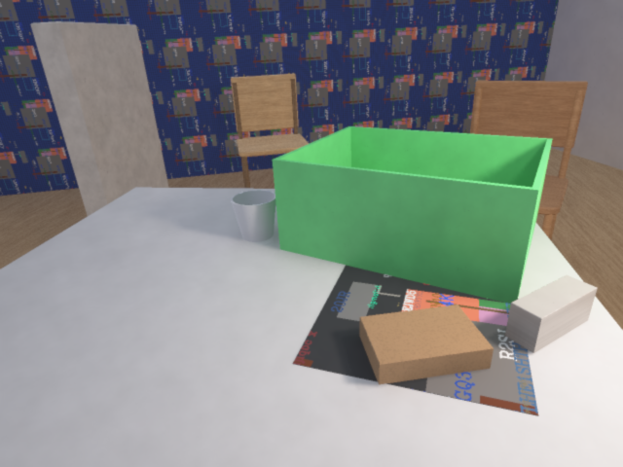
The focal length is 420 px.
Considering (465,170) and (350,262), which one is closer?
(350,262)

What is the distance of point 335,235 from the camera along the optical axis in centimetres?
69.5

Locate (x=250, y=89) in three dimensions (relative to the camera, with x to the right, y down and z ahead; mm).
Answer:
(-396, -940, 2706)

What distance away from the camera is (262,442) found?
403 mm

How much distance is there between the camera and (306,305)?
23.86 inches

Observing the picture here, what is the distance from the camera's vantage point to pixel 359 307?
1.949 feet

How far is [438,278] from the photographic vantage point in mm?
629

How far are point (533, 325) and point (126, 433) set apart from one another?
460 mm

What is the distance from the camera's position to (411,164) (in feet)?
2.907

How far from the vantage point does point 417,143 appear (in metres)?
0.862

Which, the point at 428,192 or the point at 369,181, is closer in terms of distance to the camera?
the point at 428,192

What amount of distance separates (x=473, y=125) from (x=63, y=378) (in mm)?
1866

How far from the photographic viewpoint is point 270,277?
683mm

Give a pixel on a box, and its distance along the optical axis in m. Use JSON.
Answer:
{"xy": [423, 343], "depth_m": 0.474}

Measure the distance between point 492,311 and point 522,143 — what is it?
361mm

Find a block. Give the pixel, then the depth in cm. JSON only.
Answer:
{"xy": [549, 312], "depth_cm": 48.2}

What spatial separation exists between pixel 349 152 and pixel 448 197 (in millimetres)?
405

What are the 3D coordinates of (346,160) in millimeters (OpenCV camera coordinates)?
(77, -164, 930)

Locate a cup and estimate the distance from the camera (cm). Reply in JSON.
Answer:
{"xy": [255, 216], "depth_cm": 77.5}

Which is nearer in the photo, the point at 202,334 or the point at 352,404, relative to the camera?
the point at 352,404
